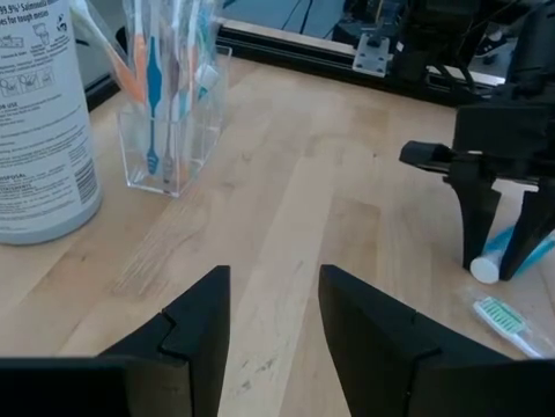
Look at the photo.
Which direction and how far sideways to align the fingertips with the toothbrush located at column 152, row 70?
79 mm left

Is the toothbrush located at column 152, row 70 beyond where the jaws end up after a 400 mm advance along their pointing direction? (yes/no)
no

